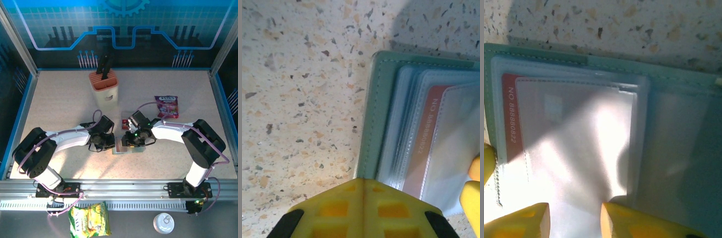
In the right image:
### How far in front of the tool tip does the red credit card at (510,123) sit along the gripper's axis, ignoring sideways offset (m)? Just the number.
0.030

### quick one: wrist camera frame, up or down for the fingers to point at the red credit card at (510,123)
up

